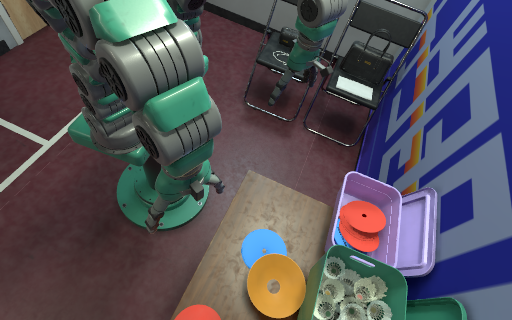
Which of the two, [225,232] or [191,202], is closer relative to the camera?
[225,232]

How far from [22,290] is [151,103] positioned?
5.400 feet

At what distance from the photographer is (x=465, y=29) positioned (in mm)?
1283

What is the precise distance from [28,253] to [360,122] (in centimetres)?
238.0

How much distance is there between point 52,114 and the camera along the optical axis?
6.337 ft

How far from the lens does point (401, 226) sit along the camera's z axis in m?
0.99

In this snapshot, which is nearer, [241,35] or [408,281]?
[408,281]

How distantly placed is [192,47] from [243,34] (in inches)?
106.88

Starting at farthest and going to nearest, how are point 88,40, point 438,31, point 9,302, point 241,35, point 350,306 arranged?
1. point 241,35
2. point 438,31
3. point 9,302
4. point 350,306
5. point 88,40

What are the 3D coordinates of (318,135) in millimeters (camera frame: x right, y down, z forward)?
(489, -192, 2227)

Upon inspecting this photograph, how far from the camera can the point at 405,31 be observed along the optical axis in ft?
5.94

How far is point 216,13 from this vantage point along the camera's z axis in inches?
112.64

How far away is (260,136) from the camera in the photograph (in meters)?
2.13

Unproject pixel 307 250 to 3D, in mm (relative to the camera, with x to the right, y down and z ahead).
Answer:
(176, 309, 972)

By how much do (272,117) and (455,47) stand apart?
1.24 m

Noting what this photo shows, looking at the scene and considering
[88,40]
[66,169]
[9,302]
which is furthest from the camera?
[66,169]

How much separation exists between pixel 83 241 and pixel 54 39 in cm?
176.8

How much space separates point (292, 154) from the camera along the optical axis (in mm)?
2085

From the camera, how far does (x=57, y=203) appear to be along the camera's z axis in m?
1.62

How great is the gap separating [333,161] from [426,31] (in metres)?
1.03

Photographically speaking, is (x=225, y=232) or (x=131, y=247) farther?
(x=131, y=247)

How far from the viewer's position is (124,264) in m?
1.51

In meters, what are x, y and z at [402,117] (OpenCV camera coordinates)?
(0.814, -0.236, 1.581)
